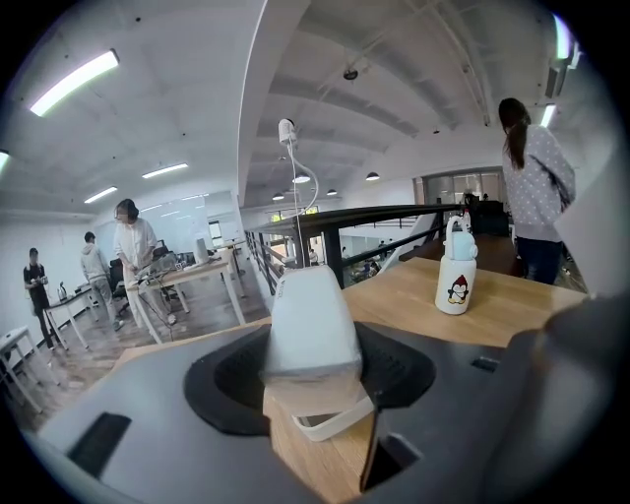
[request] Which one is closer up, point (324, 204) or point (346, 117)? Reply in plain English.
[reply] Point (346, 117) is nearer the lens.
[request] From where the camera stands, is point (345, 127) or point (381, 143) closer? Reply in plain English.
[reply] Point (345, 127), by the look of it.
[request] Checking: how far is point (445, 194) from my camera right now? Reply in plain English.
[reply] It's about 4.54 m away.
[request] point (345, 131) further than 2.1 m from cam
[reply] yep
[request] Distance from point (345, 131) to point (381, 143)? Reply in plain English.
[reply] It's about 1.79 m.
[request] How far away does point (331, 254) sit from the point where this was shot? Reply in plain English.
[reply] It's roughly 0.64 m from the lens.
